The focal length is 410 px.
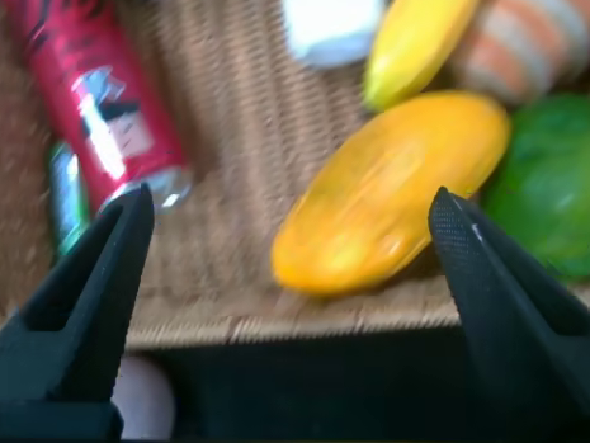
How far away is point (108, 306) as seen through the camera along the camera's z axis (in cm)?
9.6

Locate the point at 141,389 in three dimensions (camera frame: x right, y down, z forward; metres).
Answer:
(-0.086, 0.094, 0.222)

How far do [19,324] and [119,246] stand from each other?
0.101 ft

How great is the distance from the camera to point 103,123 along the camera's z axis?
0.643 ft

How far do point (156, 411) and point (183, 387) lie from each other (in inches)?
1.06

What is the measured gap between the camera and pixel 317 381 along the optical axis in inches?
9.44

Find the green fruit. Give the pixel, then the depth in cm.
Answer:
(580, 182), 16.4 cm

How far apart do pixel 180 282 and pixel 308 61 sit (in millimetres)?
148

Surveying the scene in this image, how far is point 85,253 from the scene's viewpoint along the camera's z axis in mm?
104

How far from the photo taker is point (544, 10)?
0.19 metres

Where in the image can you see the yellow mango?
[390,188]

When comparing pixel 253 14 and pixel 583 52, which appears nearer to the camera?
pixel 583 52

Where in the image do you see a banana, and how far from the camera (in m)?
(414, 42), 0.180 m

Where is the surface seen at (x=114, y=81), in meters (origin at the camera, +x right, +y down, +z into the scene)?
(-0.091, -0.071, 0.201)

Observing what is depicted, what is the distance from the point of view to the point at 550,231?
0.17 m

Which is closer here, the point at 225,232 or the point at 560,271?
the point at 560,271

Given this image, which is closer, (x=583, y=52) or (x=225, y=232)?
(x=583, y=52)

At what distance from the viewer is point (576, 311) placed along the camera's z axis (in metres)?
0.09

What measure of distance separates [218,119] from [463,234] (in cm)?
17.3

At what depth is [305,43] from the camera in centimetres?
20.7
